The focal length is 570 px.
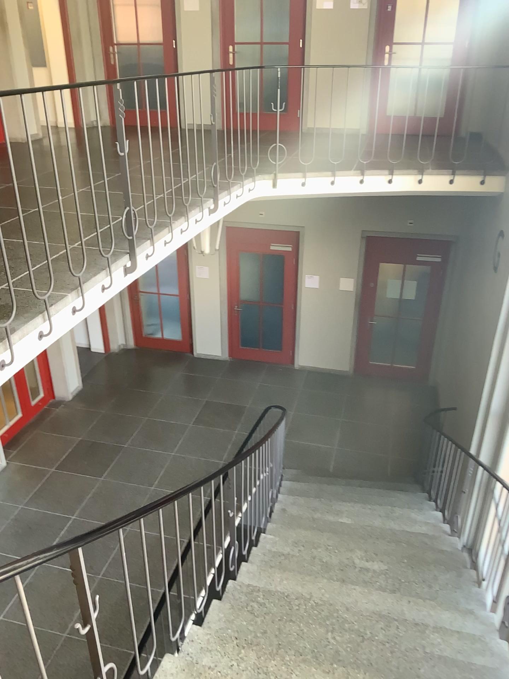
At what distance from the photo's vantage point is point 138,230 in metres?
3.46

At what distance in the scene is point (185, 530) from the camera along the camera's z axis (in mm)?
2668

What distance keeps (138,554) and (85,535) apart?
43 centimetres

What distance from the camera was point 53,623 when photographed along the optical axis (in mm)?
1749

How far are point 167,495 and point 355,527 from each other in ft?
9.52

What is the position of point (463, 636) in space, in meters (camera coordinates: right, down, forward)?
(1.17, 1.67, 3.16)

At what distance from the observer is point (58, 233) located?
2555mm

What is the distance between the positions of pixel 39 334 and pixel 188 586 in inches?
56.8

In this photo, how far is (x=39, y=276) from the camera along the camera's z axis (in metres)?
2.64

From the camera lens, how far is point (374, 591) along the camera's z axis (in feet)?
11.8

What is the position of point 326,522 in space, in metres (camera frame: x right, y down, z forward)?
(0.62, 1.62, 4.94)

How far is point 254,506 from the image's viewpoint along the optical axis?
15.1ft

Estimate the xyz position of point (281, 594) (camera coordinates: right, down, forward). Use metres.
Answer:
(0.16, 1.57, 3.46)

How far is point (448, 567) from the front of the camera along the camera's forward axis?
4234 mm

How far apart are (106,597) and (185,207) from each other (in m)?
2.70

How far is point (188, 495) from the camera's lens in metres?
2.64
